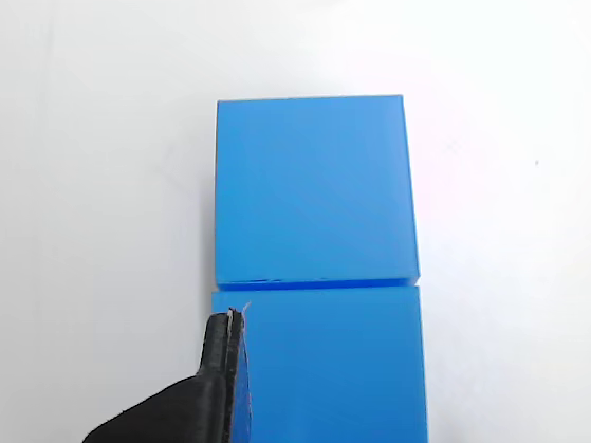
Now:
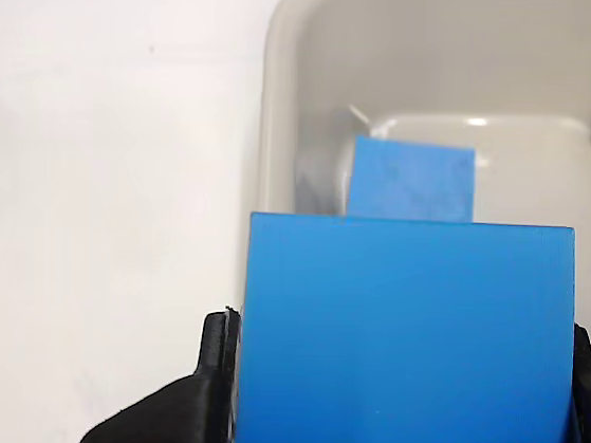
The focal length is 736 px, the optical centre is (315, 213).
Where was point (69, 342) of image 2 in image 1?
out of view
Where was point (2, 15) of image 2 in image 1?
out of view
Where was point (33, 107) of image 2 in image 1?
out of view
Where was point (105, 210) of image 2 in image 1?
out of view
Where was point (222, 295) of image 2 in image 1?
out of view
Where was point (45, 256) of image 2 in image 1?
out of view
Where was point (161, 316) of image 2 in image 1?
out of view
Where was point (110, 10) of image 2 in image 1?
out of view
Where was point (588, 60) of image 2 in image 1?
out of view
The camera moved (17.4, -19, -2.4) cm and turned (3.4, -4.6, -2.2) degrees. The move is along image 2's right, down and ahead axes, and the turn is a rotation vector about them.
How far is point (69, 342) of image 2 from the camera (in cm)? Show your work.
Same point in image 1: out of view, so can't triangulate
Depth ≈ 31.6 cm
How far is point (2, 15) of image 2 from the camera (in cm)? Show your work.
Same point in image 1: out of view, so can't triangulate
Depth ≈ 39.3 cm
